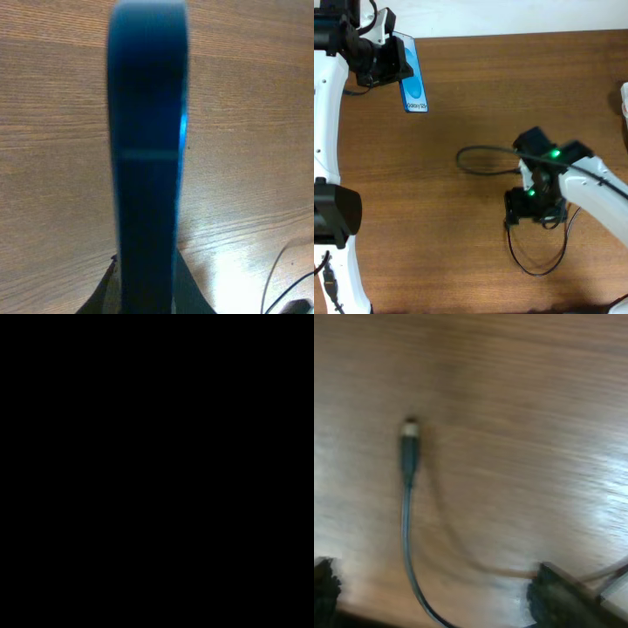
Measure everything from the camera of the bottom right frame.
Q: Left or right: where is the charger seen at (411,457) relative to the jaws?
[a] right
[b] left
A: b
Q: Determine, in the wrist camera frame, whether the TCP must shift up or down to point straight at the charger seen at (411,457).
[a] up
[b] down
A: a
